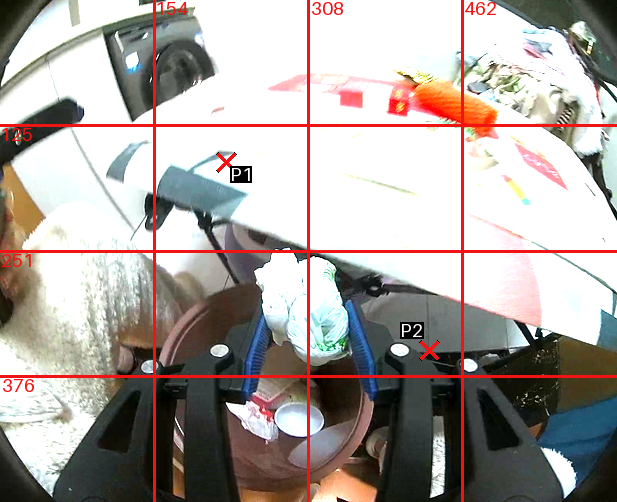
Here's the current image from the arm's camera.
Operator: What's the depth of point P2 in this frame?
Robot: approximately 54.3 centimetres
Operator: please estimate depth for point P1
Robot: approximately 20.1 centimetres
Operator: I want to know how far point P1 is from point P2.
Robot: approximately 63.9 centimetres
